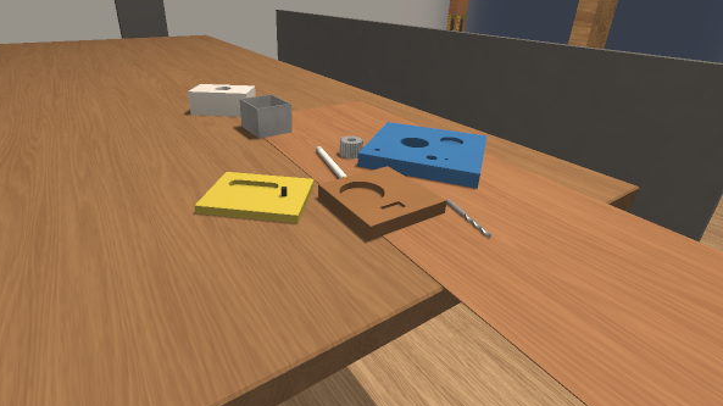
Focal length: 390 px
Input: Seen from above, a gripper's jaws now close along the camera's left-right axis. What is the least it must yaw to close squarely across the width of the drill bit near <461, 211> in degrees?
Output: 24°
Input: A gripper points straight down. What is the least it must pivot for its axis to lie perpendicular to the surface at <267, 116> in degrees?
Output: 90°
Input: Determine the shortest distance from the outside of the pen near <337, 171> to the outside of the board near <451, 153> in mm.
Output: 27 mm
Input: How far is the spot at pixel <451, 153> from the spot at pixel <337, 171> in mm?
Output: 147 mm
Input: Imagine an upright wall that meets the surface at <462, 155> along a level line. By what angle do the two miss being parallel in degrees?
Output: 90°
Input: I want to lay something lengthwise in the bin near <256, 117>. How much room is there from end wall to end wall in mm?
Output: 61 mm
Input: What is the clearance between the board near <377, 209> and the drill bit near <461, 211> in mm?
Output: 12 mm
